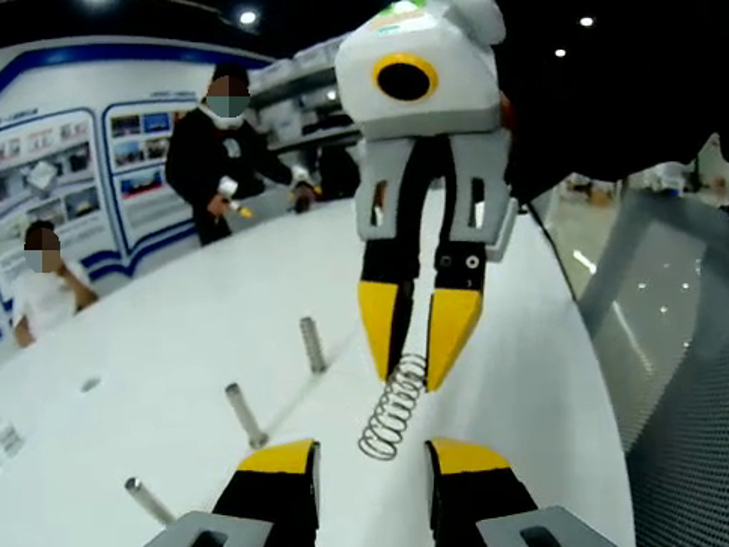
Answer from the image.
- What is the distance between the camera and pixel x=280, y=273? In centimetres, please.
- ~63.5 centimetres
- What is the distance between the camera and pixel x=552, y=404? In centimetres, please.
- ~20.3 centimetres
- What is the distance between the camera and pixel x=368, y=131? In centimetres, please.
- ~16.0 centimetres
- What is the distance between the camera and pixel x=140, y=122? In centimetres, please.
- ~175.5 centimetres
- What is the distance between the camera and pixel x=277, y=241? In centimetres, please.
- ~94.9 centimetres
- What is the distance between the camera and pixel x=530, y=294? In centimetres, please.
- ~37.6 centimetres
